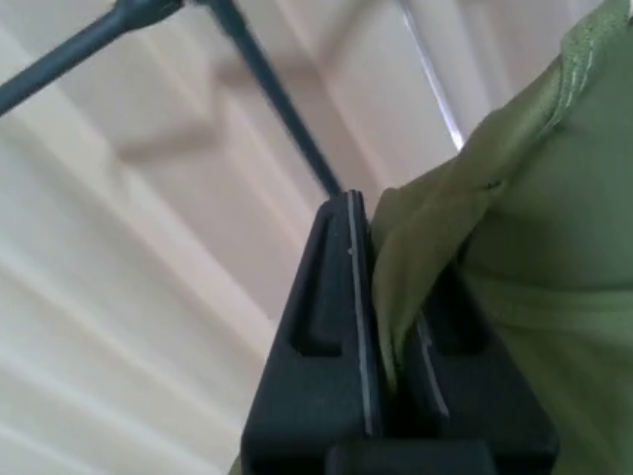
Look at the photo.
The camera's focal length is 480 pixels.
Between the spot at (64,348) and the spot at (49,258), the greater distance from the camera belongs to the spot at (64,348).
Of the two, the spot at (0,335) and the spot at (0,17), the farther is the spot at (0,335).
In the real scene, the spot at (49,258) and the spot at (250,302) are separated by 33.2 cm, point to point.
The distance from the camera to the spot at (195,104) is 67.0 cm.
Of the spot at (439,5) and the spot at (250,302), the camera is farther from the spot at (250,302).
distance from the spot at (0,17) to the spot at (64,348) is roughly 59.8 cm
